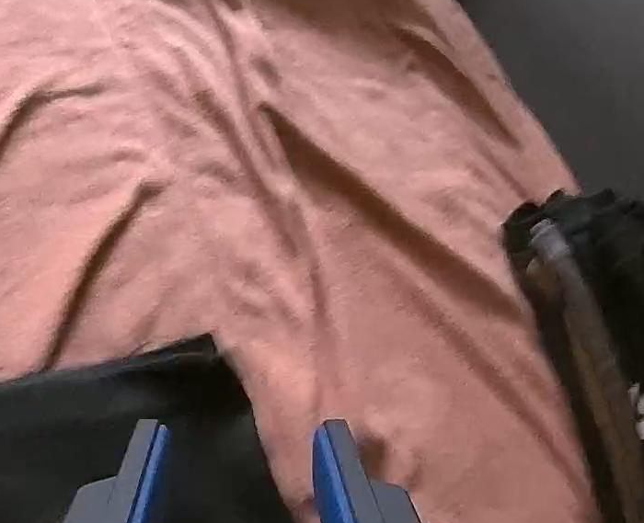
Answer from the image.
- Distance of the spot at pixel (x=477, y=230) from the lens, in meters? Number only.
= 0.354
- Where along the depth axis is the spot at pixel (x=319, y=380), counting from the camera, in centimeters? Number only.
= 22.1
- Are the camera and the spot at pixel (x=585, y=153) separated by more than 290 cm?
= no
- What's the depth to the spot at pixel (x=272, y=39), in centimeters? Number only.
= 32.2
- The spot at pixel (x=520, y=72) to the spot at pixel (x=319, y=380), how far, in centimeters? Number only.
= 129.6
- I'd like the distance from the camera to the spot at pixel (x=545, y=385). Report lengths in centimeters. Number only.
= 32.1
